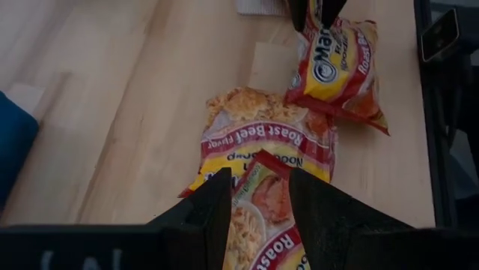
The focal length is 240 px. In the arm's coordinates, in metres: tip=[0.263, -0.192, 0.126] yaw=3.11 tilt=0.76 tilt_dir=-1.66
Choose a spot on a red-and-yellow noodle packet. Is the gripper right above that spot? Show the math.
Red-and-yellow noodle packet: at (257, 224)
Going straight down, the gripper lands at: (248, 206)
Offset right in the image ≈ 0.006 m
Offset up in the image ≈ -0.014 m
Image right, in the arm's axes = (cos(yaw), sin(yaw)) = (cos(3.11), sin(3.11)) = (-1.000, 0.032)
Image up, in the arm's axes = (-sin(yaw), cos(yaw)) = (-0.032, -1.000)
Move = offset right × image right + offset up × image up = 0.006 × (-1.000, 0.032) + (-0.014) × (-0.032, -1.000) = (-0.006, 0.014) m
Goal = tip + move = (0.263, -0.192) + (-0.006, 0.014) = (0.257, -0.178) m
Distance to move = √((-0.006)² + 0.014²) = 0.015 m
Lined up (within 0.02 m)? 0.015 < 0.02, so yes
